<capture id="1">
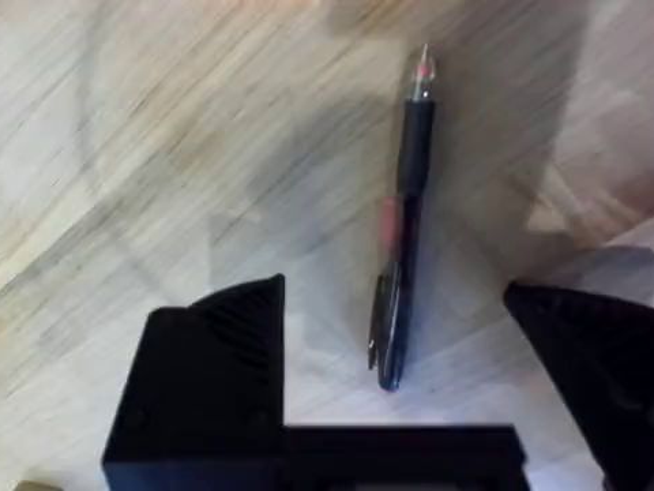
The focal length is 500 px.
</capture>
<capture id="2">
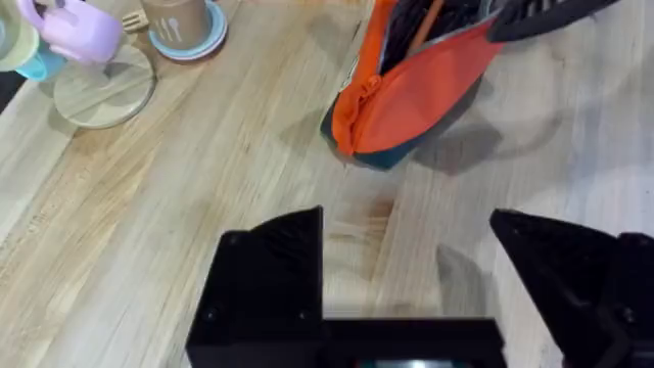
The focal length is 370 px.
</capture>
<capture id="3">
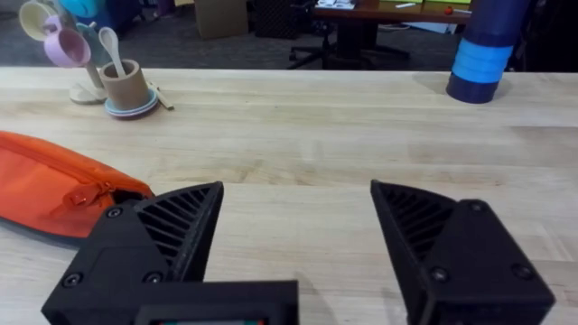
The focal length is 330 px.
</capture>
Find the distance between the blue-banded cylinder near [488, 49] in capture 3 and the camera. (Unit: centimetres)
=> 48.0
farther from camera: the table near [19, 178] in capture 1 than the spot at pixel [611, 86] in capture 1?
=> yes
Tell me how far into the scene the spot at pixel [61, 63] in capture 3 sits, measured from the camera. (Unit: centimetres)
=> 49.8
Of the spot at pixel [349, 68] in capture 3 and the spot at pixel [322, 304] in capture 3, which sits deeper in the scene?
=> spot at pixel [349, 68] in capture 3
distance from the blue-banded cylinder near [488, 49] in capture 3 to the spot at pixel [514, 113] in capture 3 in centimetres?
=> 11.3
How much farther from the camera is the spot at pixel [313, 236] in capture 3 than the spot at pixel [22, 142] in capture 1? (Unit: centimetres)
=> 13.8
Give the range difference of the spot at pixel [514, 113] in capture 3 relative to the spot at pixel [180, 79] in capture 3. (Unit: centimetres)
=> -10.3
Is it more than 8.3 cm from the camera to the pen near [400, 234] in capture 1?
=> yes
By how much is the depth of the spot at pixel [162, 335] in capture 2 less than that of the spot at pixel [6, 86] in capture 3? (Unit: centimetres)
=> 31.0
